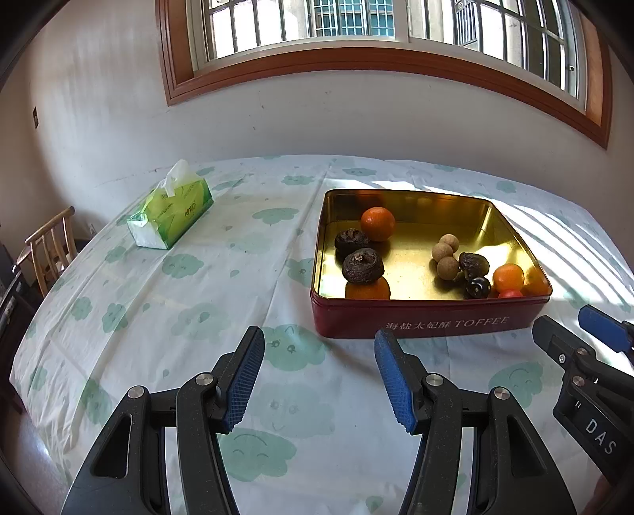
Prompt: Can you estimate how far the green tissue box at (171, 214) is from the point at (128, 219)?
Response: 9.2 cm

Prompt: Need depth of the green tissue box at (171, 214) from the camera.
Response: 30.7 cm

Prompt: Would you say the point at (472, 272) or the point at (283, 218) is farther from the camera?
Response: the point at (283, 218)

Prompt: the camera and the point at (433, 291) more than 12 cm apart? (Y/N)
Response: Y

Prompt: Between the point at (136, 182) and the point at (433, 291), what's the distance?
Response: 124.4 cm

Prompt: Of the point at (136, 182) and the point at (145, 255), which sits deeper in the scene?
Response: the point at (136, 182)

Prompt: For this photo, is the point at (128, 219) or the point at (495, 259) closer to the camera?
Response: the point at (495, 259)

Prompt: Could you work out the distance between the point at (495, 259) and the point at (145, 255)?
Response: 50.1 cm

